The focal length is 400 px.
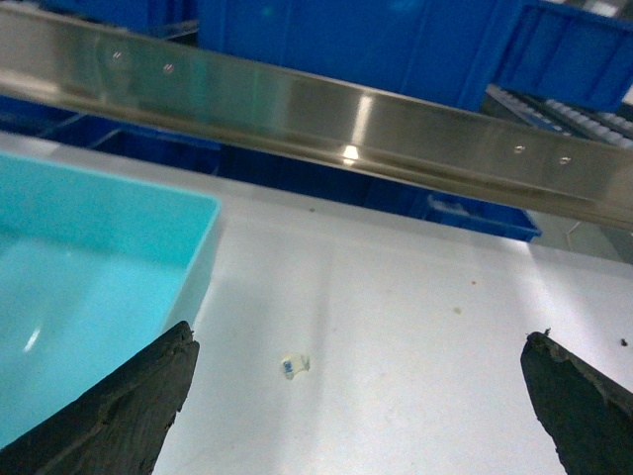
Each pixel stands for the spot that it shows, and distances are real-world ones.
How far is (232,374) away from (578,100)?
926mm

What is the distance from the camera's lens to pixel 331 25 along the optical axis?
0.411 metres

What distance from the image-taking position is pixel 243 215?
20.09 inches

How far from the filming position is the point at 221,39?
0.423 m

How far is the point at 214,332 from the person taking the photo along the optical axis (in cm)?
37.5

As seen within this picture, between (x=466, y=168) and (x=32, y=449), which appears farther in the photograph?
(x=466, y=168)

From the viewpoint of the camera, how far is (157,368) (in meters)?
0.081

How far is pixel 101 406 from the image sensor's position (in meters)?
0.069

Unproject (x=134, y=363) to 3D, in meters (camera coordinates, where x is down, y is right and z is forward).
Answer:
(0.024, -0.039, 0.081)

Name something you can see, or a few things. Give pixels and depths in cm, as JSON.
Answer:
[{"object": "small paper scrap", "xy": [295, 365], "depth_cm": 36.6}]

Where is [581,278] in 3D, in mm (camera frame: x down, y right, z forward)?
(44, 363, 559)

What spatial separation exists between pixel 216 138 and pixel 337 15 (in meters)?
0.193

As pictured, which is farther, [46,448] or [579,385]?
[579,385]

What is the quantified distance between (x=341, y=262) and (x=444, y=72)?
244 mm

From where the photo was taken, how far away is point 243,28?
41.8 centimetres

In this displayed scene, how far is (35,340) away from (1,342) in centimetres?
2.4

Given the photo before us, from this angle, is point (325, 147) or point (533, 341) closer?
point (533, 341)

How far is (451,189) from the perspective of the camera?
49.2 centimetres
